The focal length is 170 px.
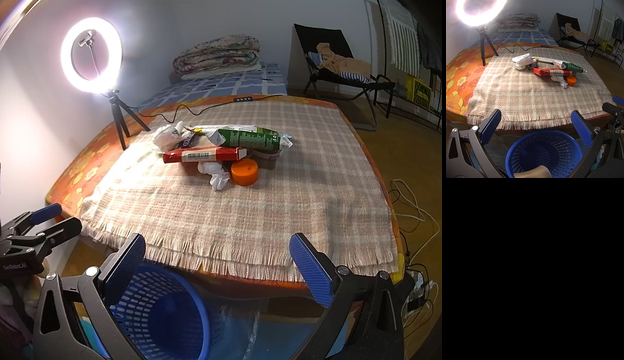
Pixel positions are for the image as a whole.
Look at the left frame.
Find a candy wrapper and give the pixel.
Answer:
(188, 141)

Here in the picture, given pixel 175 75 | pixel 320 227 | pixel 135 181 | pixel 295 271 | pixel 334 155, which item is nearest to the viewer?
pixel 295 271

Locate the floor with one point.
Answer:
[411, 206]

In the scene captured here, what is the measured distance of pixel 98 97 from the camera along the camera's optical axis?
0.757 metres

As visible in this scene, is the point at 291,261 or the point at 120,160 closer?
the point at 291,261

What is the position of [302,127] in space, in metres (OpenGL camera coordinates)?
(0.213, 0.138, -0.395)

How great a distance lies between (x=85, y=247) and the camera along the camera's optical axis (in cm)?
62.2

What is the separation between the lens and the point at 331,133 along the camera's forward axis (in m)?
0.360

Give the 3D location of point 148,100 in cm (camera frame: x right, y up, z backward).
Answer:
(-52.0, 57.6, -107.0)

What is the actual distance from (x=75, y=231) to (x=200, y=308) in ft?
0.655

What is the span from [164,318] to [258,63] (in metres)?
1.661

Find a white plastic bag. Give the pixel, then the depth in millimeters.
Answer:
(166,136), 365 millimeters

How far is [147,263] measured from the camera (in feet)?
0.878

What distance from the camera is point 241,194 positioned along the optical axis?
27.7 cm

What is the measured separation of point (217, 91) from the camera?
0.835m

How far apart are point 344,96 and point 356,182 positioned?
180.7cm

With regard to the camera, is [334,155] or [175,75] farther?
[175,75]

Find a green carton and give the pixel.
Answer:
(249, 138)

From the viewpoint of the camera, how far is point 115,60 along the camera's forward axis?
31.6 cm

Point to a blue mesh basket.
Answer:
(160, 314)

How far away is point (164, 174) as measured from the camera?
34.9cm

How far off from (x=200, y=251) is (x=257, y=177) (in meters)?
0.154

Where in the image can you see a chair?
(325,38)
